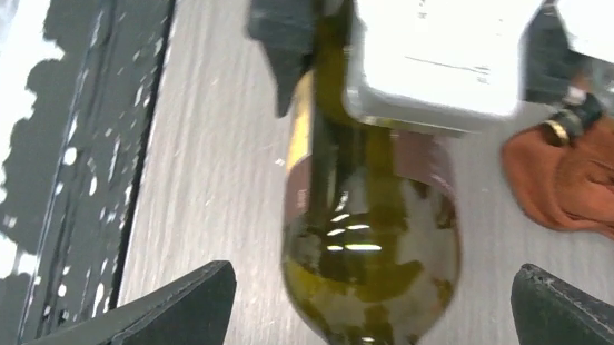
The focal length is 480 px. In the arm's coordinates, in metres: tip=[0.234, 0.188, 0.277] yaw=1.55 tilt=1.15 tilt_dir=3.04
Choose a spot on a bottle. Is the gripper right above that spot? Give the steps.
Bottle: at (372, 248)
Where the gripper would land: (362, 280)
Offset right in the picture ≈ 0.003 m
Offset up in the picture ≈ 0.011 m
Picture right, in the arm's axes = (cos(yaw), sin(yaw)) = (cos(1.55), sin(1.55)) = (0.021, 1.000)
Picture up, in the arm's axes = (-sin(yaw), cos(yaw)) = (-1.000, 0.021)
Move = offset right × picture right + offset up × picture up = 0.003 × (0.021, 1.000) + 0.011 × (-1.000, 0.021) = (-0.011, 0.003) m
New position = tip + move = (0.234, 0.188) + (-0.011, 0.003) = (0.223, 0.191) m
Distance to move = √((-0.011)² + 0.003²) = 0.011 m
Lined up (within 0.02 m)? 0.011 < 0.02, so yes
